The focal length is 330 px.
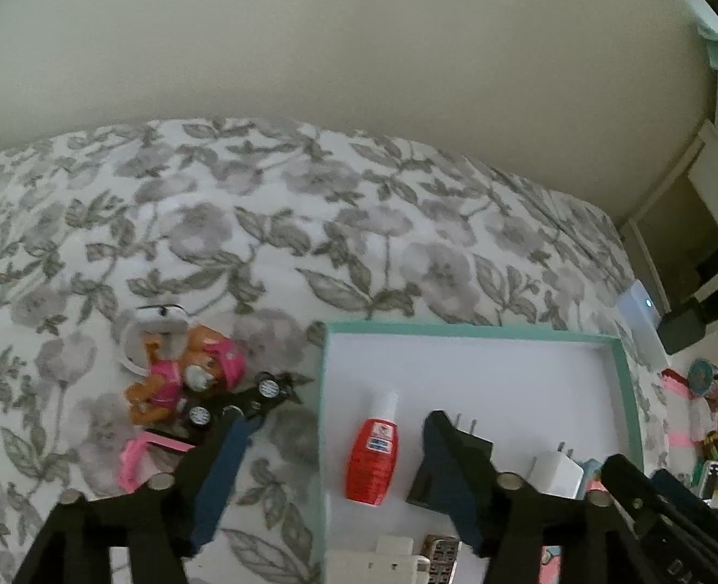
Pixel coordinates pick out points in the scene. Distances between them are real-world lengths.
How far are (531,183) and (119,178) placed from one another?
50.9 centimetres

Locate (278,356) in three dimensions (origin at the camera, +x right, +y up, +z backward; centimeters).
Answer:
(-5.4, -4.3, -21.6)

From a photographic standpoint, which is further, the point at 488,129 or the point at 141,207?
the point at 488,129

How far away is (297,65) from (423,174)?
0.205 metres

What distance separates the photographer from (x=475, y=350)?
0.240 meters

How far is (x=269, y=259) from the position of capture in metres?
0.253

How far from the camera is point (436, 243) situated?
29.1 cm

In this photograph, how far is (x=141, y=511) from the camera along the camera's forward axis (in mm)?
52

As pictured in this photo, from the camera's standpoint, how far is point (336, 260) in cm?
26.6

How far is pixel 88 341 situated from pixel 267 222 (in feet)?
0.569

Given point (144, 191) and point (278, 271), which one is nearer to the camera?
point (278, 271)

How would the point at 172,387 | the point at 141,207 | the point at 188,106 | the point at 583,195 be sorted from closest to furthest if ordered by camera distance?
1. the point at 172,387
2. the point at 141,207
3. the point at 188,106
4. the point at 583,195

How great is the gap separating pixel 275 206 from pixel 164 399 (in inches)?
7.38

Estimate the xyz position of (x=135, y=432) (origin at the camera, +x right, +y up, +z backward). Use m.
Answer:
(-0.146, -0.089, -0.168)

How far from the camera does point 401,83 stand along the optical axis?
35.6cm

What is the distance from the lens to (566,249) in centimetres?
34.2

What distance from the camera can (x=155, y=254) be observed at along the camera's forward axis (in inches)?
9.33
